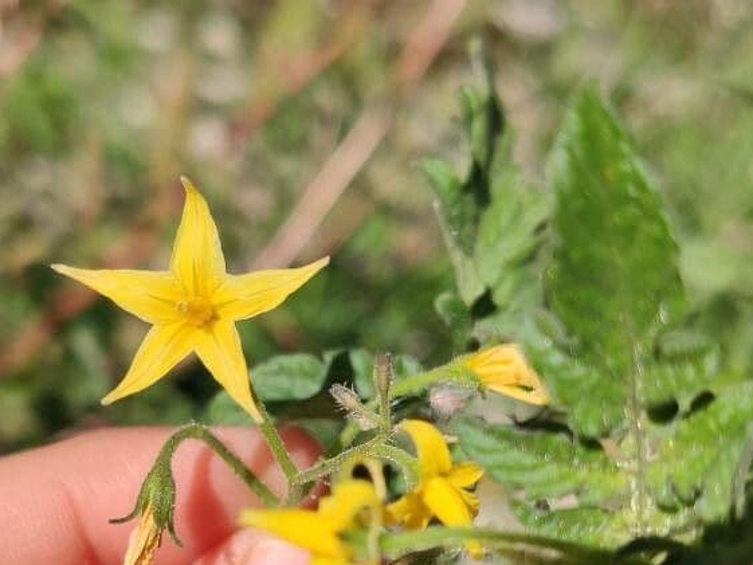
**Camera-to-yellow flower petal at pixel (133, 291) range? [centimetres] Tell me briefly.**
It's roughly 17.8 centimeters from the lens.

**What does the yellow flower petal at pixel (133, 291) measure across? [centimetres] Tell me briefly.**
About 0.5 centimeters, judging by the image.

